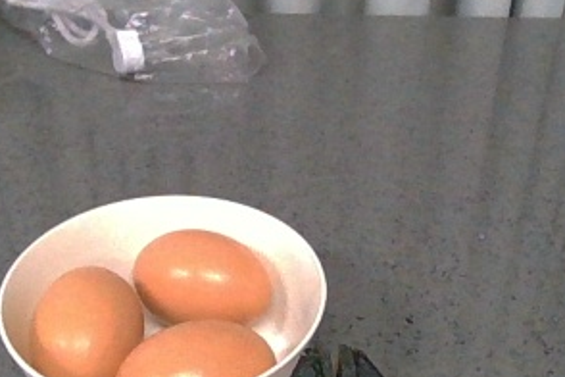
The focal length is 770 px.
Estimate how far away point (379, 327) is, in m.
0.330
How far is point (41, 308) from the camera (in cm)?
28.0
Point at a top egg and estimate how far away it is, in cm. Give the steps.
Pixel: (195, 276)
Edge pixels: (133, 276), (270, 276)
Apparent size = 270 - 133 = 137 px
Actual size ~ 5.4 cm
Distance from the camera = focal length * actual size / apparent size = 770 * 5.4 / 137 = 30.4 cm
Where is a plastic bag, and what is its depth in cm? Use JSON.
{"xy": [100, 16], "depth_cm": 57.2}
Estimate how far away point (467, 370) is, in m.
0.310
